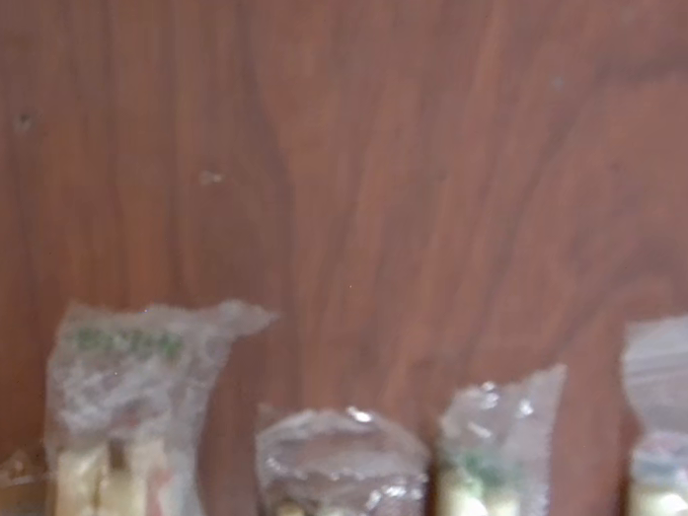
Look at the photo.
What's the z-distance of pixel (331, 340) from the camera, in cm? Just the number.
9.6

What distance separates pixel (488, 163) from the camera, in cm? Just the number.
10.0

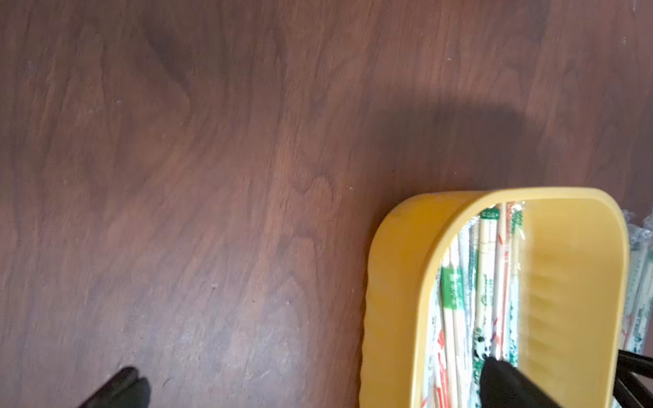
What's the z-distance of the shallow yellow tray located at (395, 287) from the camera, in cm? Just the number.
18.5

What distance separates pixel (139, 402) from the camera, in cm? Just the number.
9.1

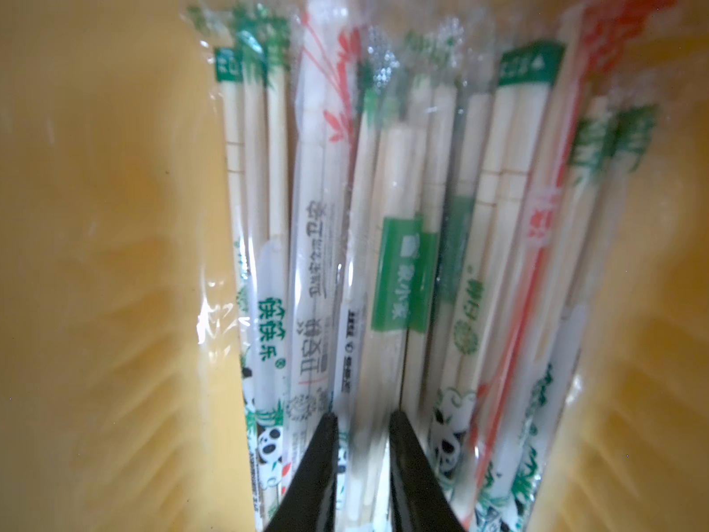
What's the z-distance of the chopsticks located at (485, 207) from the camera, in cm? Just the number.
6.6

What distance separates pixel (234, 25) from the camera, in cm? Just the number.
6.2

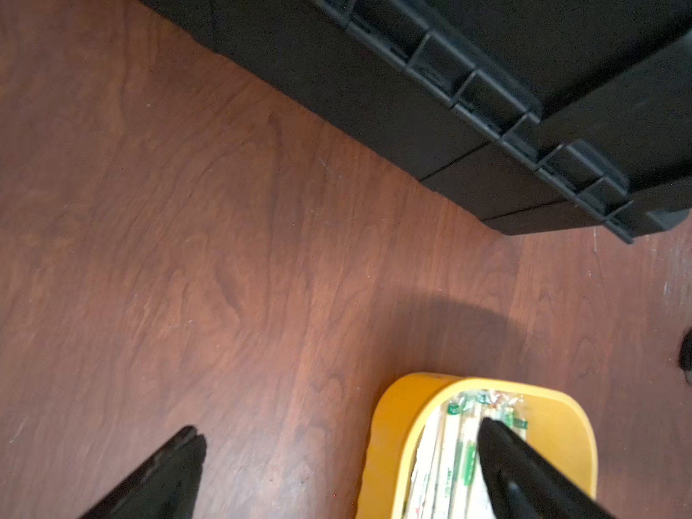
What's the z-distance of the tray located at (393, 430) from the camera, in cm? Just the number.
18.6

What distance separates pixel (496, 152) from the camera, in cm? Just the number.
16.9

